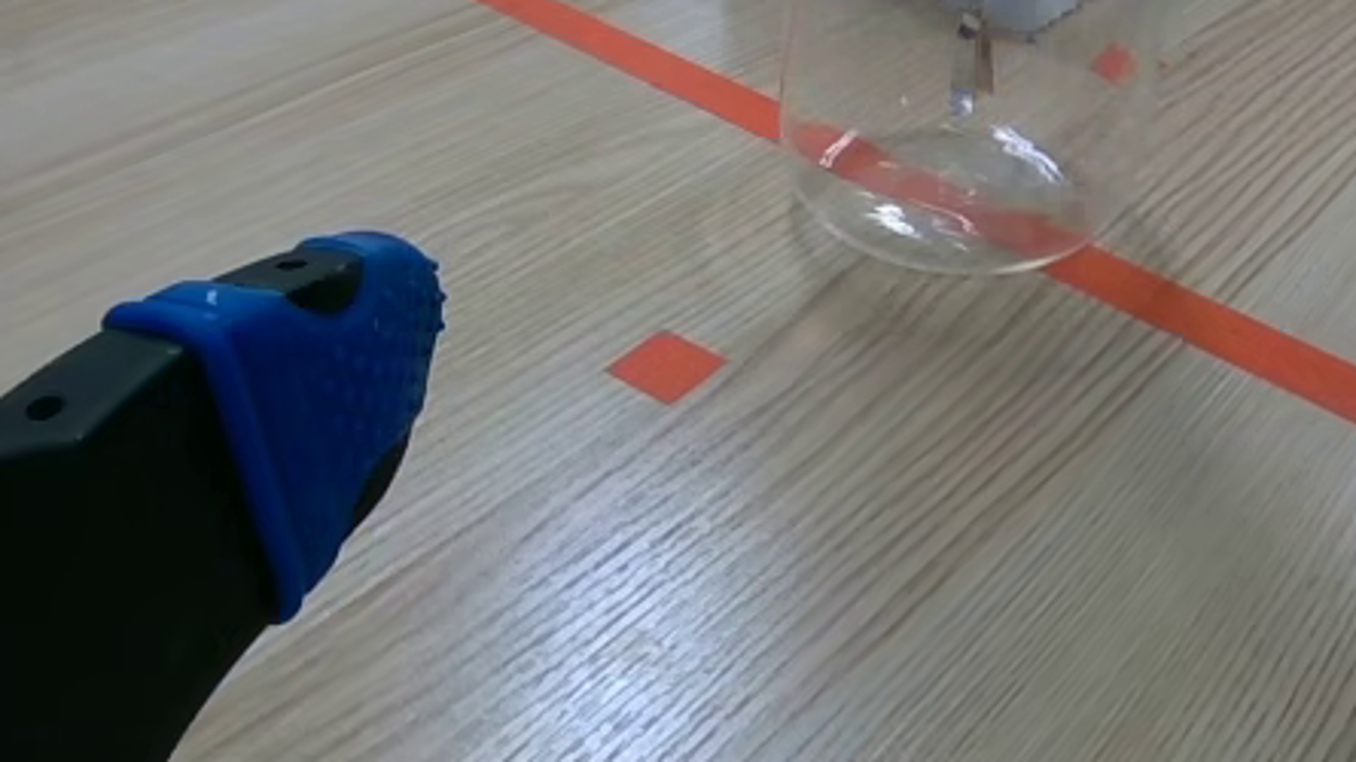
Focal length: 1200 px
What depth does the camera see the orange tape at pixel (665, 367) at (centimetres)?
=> 27.9
